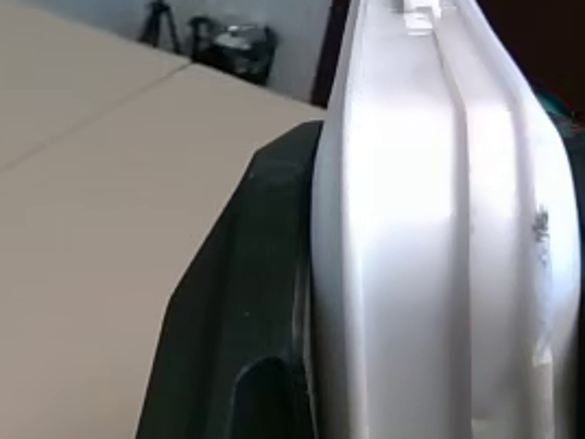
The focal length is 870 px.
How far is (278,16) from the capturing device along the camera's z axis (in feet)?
8.05

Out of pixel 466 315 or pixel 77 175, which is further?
pixel 77 175

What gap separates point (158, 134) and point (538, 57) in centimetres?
167.4

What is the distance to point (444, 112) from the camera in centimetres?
9.0

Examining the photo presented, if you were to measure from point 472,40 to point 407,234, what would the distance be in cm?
3.8

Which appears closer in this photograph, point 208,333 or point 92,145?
point 208,333

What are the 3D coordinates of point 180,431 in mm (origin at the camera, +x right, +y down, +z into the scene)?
(-9, 17, 74)

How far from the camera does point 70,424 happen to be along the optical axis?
0.46 m

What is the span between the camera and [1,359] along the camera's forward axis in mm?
487

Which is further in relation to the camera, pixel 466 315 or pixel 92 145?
pixel 92 145

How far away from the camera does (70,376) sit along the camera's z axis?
0.49 metres

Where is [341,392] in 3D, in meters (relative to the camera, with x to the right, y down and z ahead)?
(0.005, 0.017, 0.087)

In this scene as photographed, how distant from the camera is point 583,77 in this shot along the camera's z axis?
2.17 m

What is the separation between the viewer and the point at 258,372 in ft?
0.26

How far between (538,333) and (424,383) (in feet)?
0.04

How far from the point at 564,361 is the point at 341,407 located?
0.073 feet

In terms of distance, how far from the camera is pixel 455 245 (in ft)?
0.28

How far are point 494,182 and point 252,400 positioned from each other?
1.23 inches

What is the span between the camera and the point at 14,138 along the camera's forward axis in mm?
682

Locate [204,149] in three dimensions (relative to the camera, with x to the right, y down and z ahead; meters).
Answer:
(-0.074, -0.061, 0.741)
